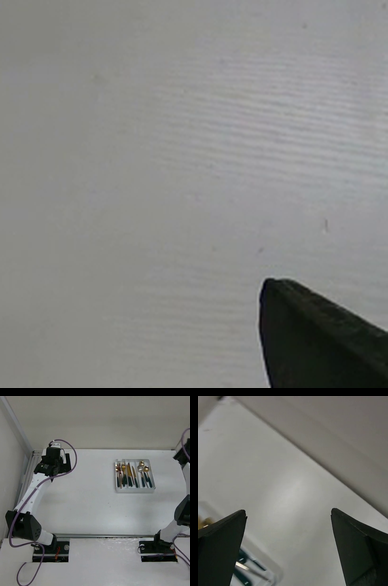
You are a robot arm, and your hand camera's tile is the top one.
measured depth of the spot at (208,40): 368 mm
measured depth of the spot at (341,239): 379 mm
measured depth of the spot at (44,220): 354 mm
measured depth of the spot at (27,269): 353 mm
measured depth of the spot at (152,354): 363 mm
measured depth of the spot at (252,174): 372 mm
